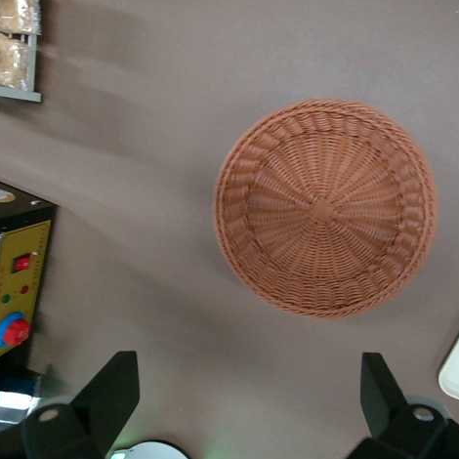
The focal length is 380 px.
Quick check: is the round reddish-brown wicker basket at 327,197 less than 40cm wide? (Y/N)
Y
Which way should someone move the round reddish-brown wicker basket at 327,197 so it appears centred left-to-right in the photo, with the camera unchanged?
Left
